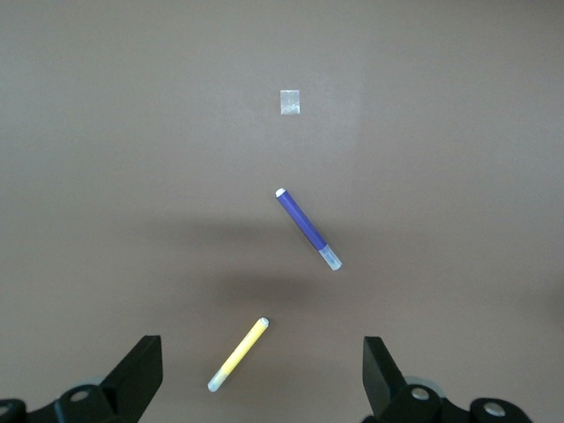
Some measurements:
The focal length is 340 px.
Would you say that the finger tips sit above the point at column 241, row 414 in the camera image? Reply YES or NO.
YES

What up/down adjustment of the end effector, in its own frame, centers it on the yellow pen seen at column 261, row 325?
11.7 cm down

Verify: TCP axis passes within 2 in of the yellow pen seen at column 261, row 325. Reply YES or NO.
NO

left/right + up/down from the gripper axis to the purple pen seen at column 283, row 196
0.8 cm to the right, 6.2 cm up

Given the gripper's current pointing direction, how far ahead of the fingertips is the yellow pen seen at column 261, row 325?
29.8 cm

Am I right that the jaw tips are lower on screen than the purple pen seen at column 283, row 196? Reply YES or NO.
YES

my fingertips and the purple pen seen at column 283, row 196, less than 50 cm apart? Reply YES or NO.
YES

